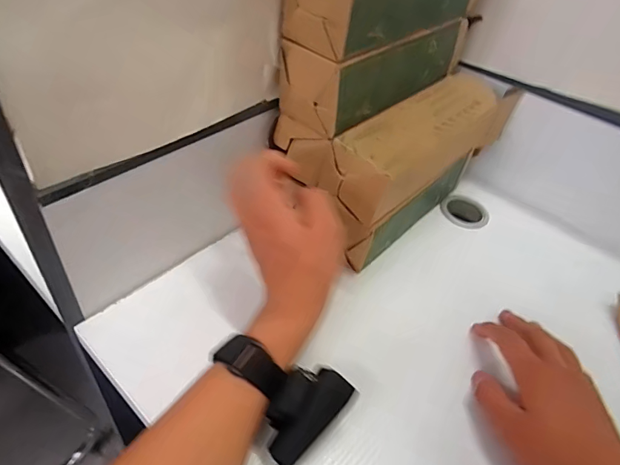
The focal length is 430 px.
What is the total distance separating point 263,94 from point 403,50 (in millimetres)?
134

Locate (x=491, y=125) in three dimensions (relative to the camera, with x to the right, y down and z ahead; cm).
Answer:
(21.0, -12.4, 51.9)

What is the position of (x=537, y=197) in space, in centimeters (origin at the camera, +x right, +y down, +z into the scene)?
(31.3, -4.8, 61.8)

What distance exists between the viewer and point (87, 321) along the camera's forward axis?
0.373 meters

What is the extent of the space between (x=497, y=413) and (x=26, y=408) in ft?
4.274

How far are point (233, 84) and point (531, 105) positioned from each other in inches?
17.43

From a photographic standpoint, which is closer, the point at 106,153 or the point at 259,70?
the point at 106,153

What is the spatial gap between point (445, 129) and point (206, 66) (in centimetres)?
23.4

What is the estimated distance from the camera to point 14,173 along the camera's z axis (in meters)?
0.263

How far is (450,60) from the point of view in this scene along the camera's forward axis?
0.493 m

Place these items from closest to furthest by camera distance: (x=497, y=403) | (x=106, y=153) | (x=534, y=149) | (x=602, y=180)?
(x=106, y=153) < (x=497, y=403) < (x=602, y=180) < (x=534, y=149)

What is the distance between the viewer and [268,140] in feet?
1.378

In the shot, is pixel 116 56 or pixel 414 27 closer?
pixel 116 56

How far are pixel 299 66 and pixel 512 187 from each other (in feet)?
1.360

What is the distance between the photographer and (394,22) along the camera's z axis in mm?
369

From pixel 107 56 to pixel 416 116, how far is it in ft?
0.932

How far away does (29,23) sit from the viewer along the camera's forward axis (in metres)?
0.227

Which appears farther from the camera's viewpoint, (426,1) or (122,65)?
(426,1)

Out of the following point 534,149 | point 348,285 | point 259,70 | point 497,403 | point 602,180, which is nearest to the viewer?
point 497,403

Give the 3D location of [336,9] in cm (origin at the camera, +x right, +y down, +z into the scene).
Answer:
(1.9, -16.3, 31.9)

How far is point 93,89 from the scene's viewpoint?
0.910 ft

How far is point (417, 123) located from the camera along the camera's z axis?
425 millimetres

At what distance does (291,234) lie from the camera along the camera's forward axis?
0.322m
